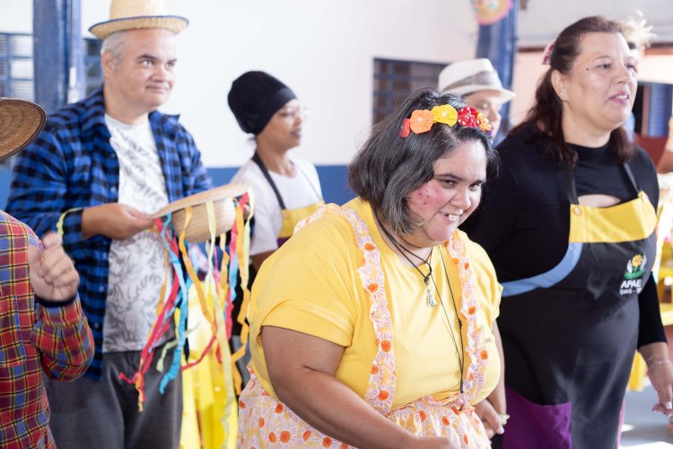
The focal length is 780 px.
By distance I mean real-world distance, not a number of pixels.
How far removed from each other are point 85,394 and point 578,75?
184 centimetres

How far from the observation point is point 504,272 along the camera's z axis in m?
2.29

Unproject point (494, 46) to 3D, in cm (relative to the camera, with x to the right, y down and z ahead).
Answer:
(153, -173, 754)

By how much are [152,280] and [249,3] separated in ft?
16.2

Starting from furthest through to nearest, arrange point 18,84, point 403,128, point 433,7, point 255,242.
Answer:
point 433,7 > point 18,84 > point 255,242 > point 403,128

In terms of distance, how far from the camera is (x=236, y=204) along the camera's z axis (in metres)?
2.67

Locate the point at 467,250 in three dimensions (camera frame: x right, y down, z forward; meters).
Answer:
(0.33, 0.07, 1.95)

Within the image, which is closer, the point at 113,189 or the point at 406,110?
the point at 406,110

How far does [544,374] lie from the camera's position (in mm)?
2256

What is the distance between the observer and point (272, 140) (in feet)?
11.8

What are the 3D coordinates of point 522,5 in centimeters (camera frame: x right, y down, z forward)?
(236, -277, 988)

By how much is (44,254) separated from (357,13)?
7126mm

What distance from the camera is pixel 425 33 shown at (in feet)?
29.7

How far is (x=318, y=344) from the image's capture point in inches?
61.9

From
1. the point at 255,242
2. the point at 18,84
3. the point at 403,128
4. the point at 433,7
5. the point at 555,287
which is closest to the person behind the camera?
the point at 403,128

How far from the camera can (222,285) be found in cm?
316

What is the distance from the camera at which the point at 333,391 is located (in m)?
1.56

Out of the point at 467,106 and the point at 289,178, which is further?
the point at 289,178

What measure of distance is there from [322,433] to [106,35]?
1.79 metres

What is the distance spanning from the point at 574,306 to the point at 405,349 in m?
0.80

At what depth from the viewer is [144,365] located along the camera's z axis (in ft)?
8.47

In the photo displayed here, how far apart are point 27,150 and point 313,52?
5.55 metres
